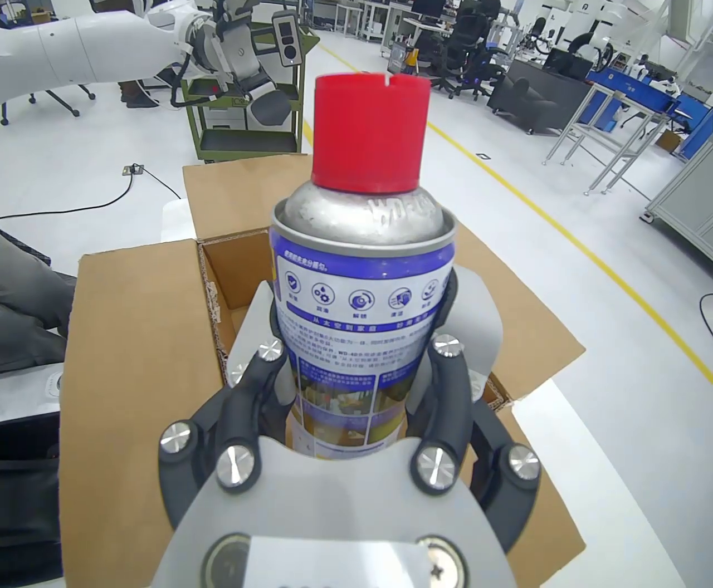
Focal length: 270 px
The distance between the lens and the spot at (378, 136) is 2.6 inches.
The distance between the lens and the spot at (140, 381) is 8.2 inches.
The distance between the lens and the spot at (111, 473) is 6.5 inches.
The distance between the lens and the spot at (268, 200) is 14.4 inches.
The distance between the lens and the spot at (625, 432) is 41.0 inches.
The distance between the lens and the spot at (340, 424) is 4.1 inches.
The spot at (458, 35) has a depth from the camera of 125.6 inches.
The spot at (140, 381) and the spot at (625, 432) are 67.3 inches apart.
